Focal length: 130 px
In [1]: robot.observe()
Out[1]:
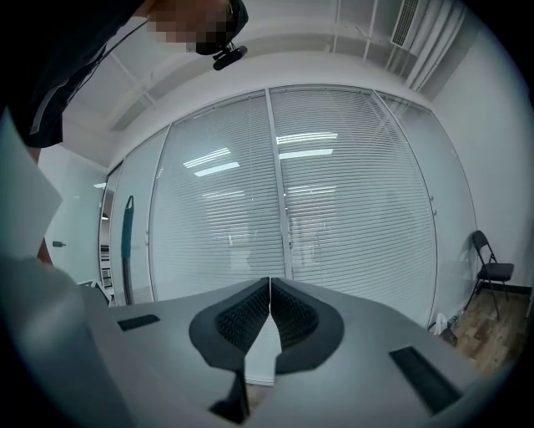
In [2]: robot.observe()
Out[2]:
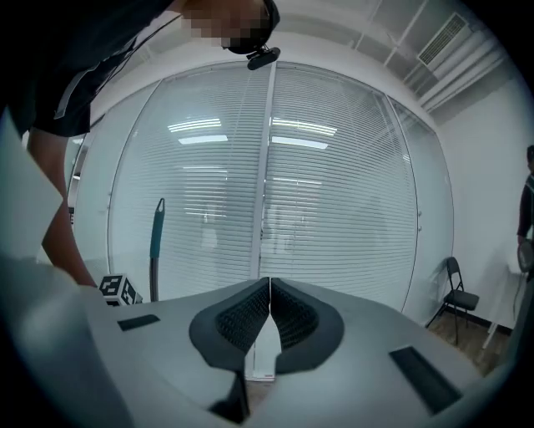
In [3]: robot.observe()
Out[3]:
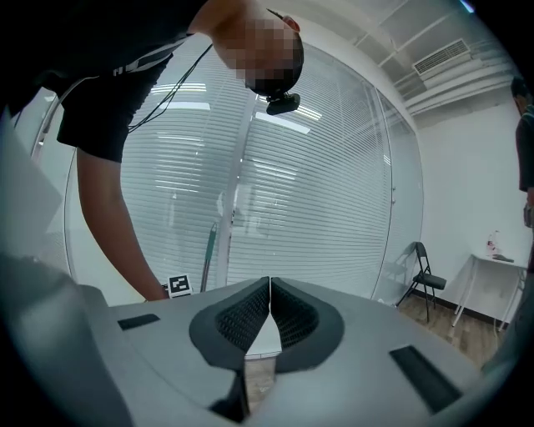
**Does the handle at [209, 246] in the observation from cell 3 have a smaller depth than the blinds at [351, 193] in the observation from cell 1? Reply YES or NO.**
YES

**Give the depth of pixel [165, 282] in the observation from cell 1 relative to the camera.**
approx. 67.8 centimetres

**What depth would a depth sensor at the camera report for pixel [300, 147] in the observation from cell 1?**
approx. 69.3 centimetres

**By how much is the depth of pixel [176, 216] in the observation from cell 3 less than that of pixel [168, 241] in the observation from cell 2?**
10.5 centimetres

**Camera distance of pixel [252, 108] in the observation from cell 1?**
approx. 81.8 centimetres

